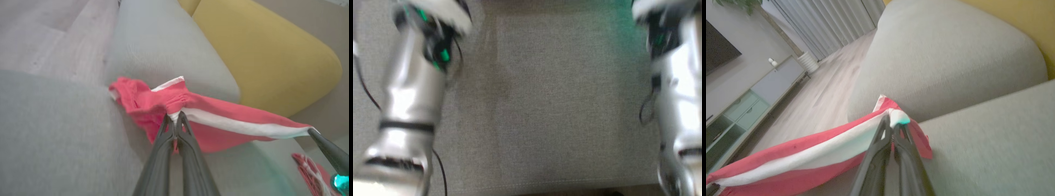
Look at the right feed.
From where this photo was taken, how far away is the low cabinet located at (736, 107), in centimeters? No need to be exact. That's 181 cm.
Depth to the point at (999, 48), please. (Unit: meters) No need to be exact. 0.35 m.
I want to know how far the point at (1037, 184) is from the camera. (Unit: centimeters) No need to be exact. Estimated at 12 cm.
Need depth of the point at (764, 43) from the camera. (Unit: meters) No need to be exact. Roughly 2.81 m from the viewpoint.
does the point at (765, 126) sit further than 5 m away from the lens No
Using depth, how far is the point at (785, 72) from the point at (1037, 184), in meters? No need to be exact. They're about 3.03 m apart.
